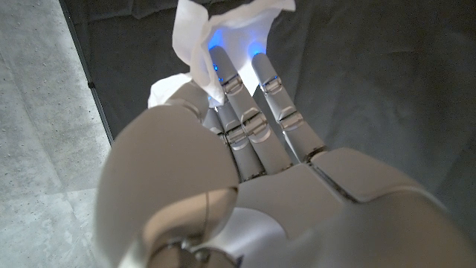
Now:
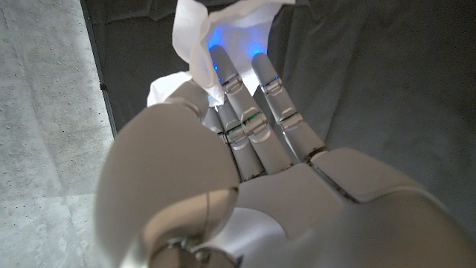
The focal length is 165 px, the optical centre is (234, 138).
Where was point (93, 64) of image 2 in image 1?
[78, 63]
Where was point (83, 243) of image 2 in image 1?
[88, 235]
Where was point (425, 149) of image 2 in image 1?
[360, 114]
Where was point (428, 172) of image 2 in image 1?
[363, 131]
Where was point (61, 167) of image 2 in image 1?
[58, 165]
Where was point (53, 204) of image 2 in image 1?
[55, 200]
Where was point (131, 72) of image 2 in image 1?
[118, 69]
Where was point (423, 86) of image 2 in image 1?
[355, 67]
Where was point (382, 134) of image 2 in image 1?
[331, 106]
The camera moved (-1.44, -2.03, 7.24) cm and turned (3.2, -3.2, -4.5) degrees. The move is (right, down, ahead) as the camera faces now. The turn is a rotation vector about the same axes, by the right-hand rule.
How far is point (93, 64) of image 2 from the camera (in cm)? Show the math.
In image 1: (78, 63)
Lens distortion: small, but non-square pixels can throw off triangulation
Estimated depth ≈ 70.7 cm
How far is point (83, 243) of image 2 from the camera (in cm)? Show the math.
In image 1: (88, 235)
Lens distortion: small, but non-square pixels can throw off triangulation
Estimated depth ≈ 84.5 cm
